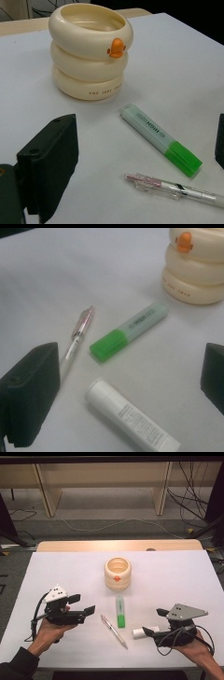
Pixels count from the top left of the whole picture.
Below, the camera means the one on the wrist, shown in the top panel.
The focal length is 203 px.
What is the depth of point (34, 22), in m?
0.45
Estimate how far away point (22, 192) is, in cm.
6.3
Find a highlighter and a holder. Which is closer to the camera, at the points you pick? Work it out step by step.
Highlighter: pixel (160, 138), depth ~ 24.7 cm
Holder: pixel (91, 51), depth ~ 22.2 cm
Depths: 22.2 < 24.7
Closer: holder
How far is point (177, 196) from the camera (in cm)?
21.2
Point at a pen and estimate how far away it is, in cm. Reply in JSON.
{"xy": [192, 192], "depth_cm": 21.2}
